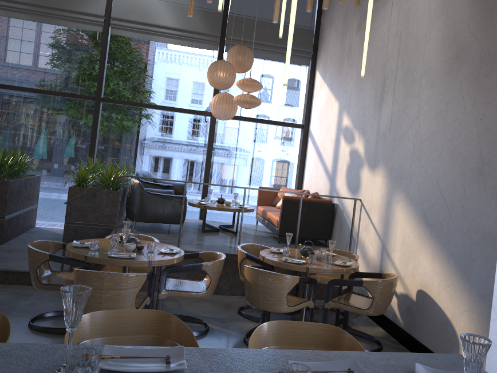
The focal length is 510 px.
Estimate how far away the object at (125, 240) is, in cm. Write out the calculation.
Endpoints: (127, 229), (124, 251)
True span ≈ 20.5 cm
Apparent span = sqrt((127 - 124)^2 + (251 - 229)^2) = 22 px
Distance from the camera = focal length * true span / apparent span = 510 * 20.5 / 22 = 475.2 cm
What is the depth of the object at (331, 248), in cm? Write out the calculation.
Endpoints: (335, 241), (330, 263)
True span ≈ 24.2 cm
Apparent span = sqrt((335 - 330)^2 + (263 - 241)^2) = 23 px
Distance from the camera = focal length * true span / apparent span = 510 * 24.2 / 23 = 536.6 cm
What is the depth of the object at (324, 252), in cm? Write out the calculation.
Endpoints: (316, 256), (338, 254)
True span ≈ 25.4 cm
Apparent span = sqrt((338 - 316)^2 + (256 - 254)^2) = 22 px
Distance from the camera = focal length * true span / apparent span = 510 * 25.4 / 22 = 588.8 cm
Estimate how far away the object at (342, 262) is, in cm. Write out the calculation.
Endpoints: (332, 262), (351, 264)
True span ≈ 20.1 cm
Apparent span = sqrt((351 - 332)^2 + (264 - 262)^2) = 19 px
Distance from the camera = focal length * true span / apparent span = 510 * 20.1 / 19 = 539.5 cm
